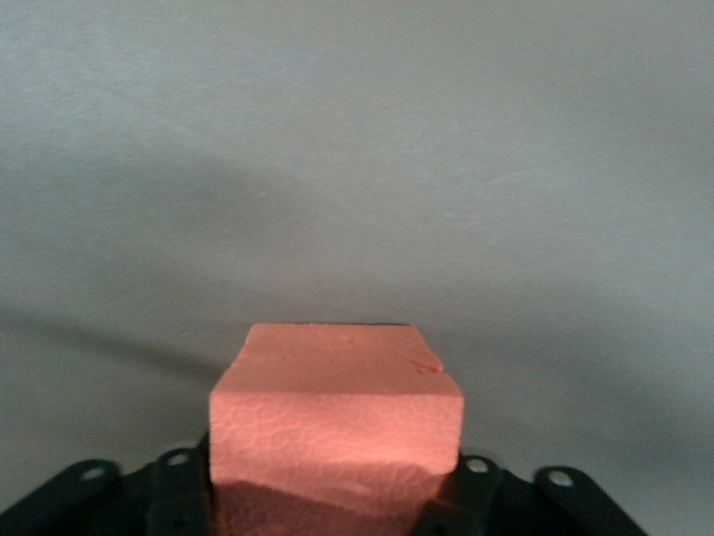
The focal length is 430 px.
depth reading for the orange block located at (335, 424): 10 cm
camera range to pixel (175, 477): 11 cm
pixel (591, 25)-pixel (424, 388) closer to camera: pixel (424, 388)
